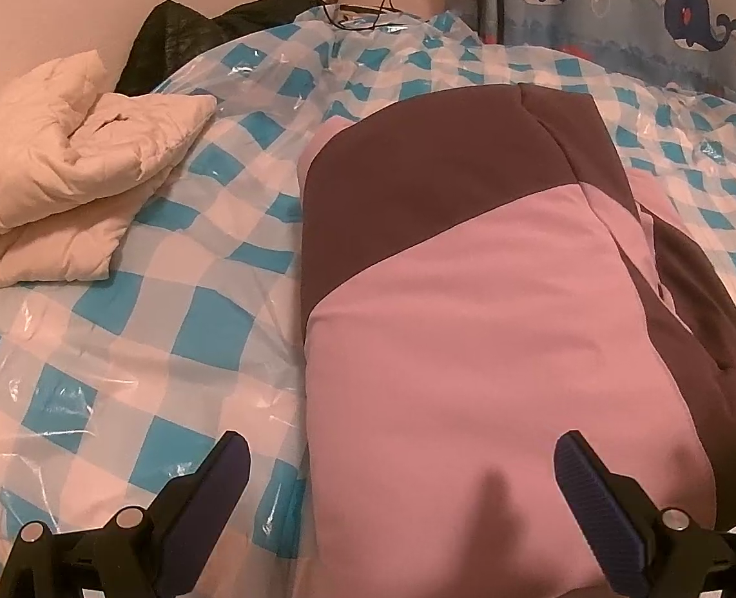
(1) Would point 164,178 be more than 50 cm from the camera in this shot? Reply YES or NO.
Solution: NO.
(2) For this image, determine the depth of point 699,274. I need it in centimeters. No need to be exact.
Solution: 22 cm, roughly.
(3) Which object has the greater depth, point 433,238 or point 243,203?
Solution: The farther one is point 243,203.
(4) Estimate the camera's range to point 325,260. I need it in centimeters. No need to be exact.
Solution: 26 cm or so.
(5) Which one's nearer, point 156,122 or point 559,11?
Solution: I'd say point 156,122.
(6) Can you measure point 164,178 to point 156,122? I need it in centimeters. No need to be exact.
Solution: I'd say 7 cm.
